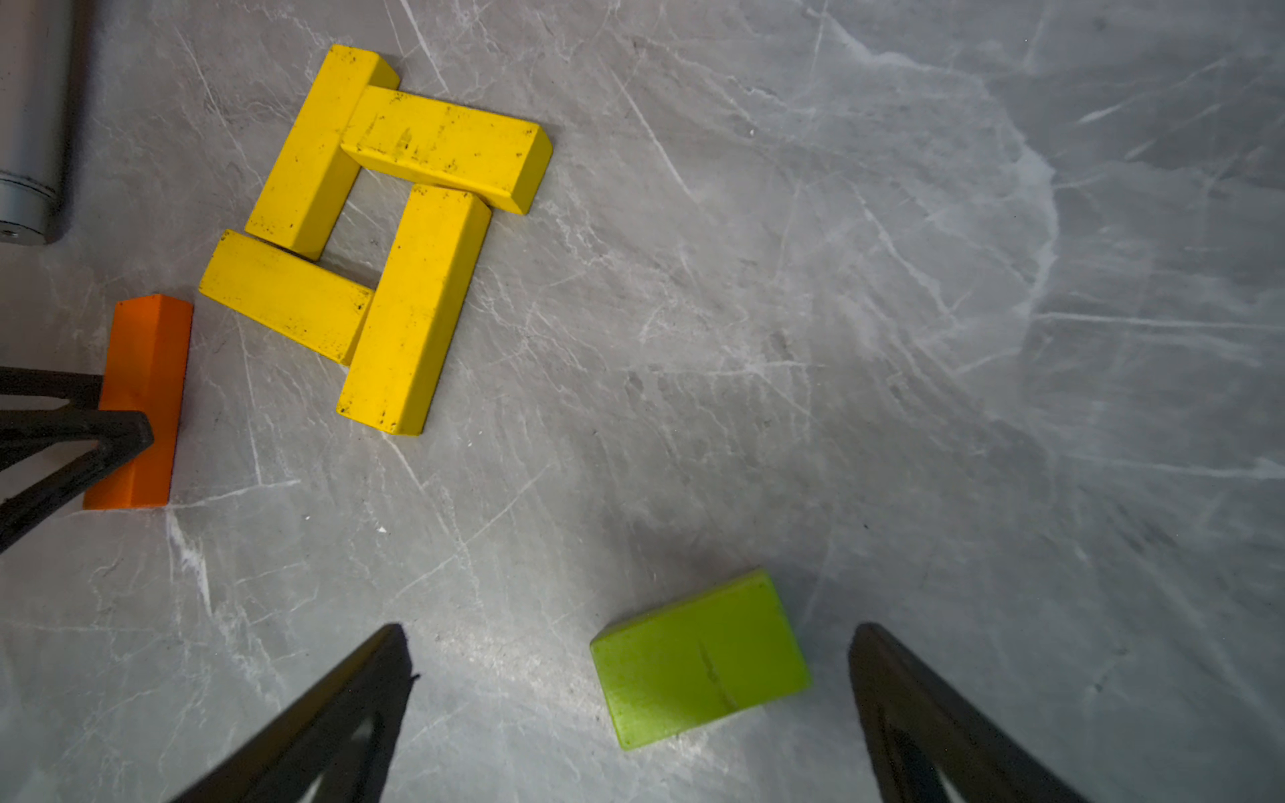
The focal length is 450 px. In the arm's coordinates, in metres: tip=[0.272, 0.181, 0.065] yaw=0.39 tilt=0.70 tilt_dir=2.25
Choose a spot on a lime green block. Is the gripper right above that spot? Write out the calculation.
Lime green block: pixel (707, 656)
Going straight down, the gripper lands at: (665, 603)
Error right in the picture ~ 0.012 m
Error up in the picture ~ -0.013 m
Picture right, in the arm's axes = (cos(yaw), sin(yaw)) = (cos(0.39), sin(0.39)) = (0.925, 0.380)
Picture up, in the arm's axes = (-sin(yaw), cos(yaw)) = (-0.380, 0.925)
Move = error right * picture right + error up * picture up = 0.012 * (0.925, 0.380) + (-0.013) * (-0.380, 0.925) = (0.016, -0.007) m
Goal = tip + move = (0.272, 0.181) + (0.016, -0.007) = (0.288, 0.174) m
Length of the move = sqrt(0.016**2 + (-0.007)**2) = 0.017 m
Lined up (within 0.02 m)? 0.017 < 0.02, so yes
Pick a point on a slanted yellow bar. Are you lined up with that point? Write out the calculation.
Slanted yellow bar: pixel (399, 358)
Going straight down, the gripper lands at: (665, 603)
Error right in the picture ~ -0.100 m
Error up in the picture ~ 0.076 m
Picture right, in the arm's axes = (cos(yaw), sin(yaw)) = (cos(0.39), sin(0.39)) = (0.925, 0.380)
Picture up, in the arm's axes = (-sin(yaw), cos(yaw)) = (-0.380, 0.925)
Move = error right * picture right + error up * picture up = -0.100 * (0.925, 0.380) + 0.076 * (-0.380, 0.925) = (-0.121, 0.032) m
Goal = tip + move = (0.272, 0.181) + (-0.121, 0.032) = (0.151, 0.213) m
Length of the move = sqrt((-0.121)**2 + 0.032**2) = 0.125 m
Lined up (within 0.02 m)? 0.125 >= 0.02, so no
